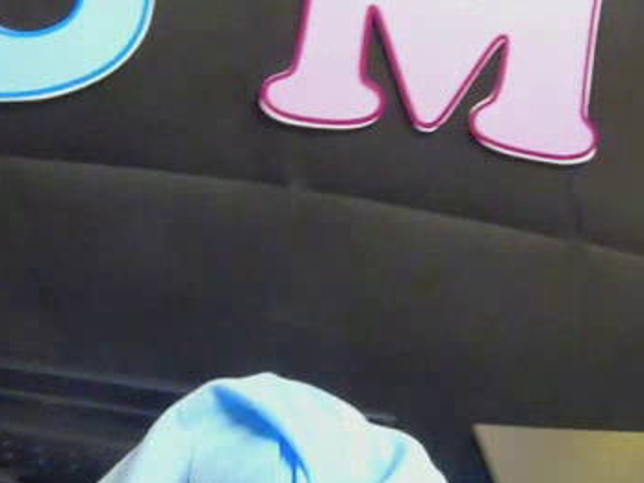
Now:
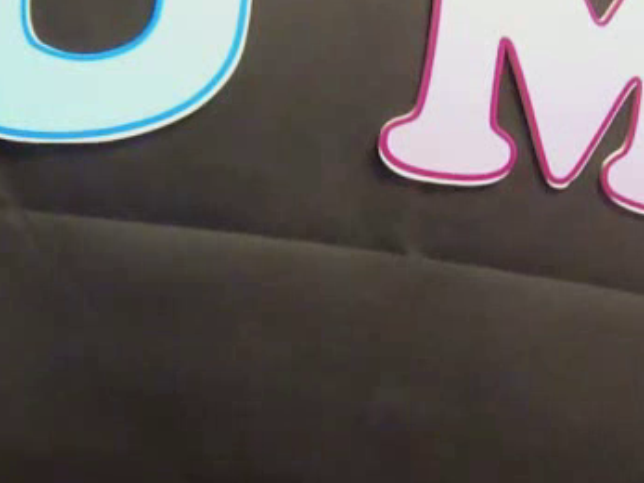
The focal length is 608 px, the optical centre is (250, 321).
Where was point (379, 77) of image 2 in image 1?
[265, 41]
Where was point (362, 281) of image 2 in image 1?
[252, 211]
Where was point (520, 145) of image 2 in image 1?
[388, 95]
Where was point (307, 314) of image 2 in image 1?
[207, 239]
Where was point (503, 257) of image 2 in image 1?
[377, 191]
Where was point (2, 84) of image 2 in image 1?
out of view
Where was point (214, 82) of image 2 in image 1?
[126, 50]
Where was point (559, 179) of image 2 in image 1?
[426, 124]
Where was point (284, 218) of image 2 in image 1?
[185, 159]
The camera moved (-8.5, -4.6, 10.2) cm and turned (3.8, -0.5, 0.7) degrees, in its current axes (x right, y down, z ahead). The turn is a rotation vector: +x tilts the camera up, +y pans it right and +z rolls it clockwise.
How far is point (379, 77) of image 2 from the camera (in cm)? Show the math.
In image 1: (265, 41)
Lens distortion: too large to triangulate
Depth by eye ≈ 41.6 cm
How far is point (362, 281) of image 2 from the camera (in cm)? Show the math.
In image 1: (252, 211)
Lens distortion: too large to triangulate
Depth by eye ≈ 48.6 cm
